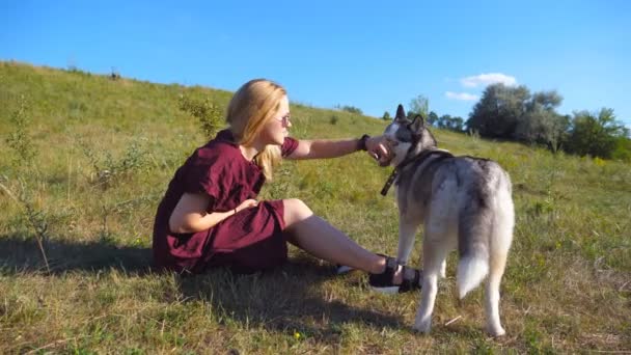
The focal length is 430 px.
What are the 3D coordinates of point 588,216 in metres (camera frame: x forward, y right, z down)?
(5.23, 3.30, 0.47)

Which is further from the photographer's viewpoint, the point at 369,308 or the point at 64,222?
the point at 64,222

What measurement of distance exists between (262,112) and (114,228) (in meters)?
2.26

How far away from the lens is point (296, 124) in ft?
23.0

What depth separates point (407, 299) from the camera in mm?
3041

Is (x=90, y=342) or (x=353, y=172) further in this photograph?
(x=353, y=172)

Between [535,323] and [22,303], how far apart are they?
120 inches

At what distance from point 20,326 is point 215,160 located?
136 centimetres

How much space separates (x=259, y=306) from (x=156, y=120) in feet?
36.4

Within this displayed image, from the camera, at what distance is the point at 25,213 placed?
411cm

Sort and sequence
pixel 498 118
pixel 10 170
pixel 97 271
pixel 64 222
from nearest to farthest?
pixel 97 271 < pixel 64 222 < pixel 10 170 < pixel 498 118

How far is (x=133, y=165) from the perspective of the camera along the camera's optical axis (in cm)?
591

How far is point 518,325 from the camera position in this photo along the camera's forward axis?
9.00ft

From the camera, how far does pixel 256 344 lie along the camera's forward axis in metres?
2.40

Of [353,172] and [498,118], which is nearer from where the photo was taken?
[353,172]

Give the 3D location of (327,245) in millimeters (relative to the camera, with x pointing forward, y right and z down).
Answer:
(3086, 85, 484)

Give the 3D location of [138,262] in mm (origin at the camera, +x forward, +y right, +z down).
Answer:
(3434, -1402, 670)

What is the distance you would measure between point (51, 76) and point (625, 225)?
17.0 metres

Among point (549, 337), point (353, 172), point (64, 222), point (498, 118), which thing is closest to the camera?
point (549, 337)

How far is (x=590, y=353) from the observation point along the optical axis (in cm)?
249

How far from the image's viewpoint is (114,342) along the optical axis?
2.25m

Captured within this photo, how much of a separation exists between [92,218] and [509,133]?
80.2 ft

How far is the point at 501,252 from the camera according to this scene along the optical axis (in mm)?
2471
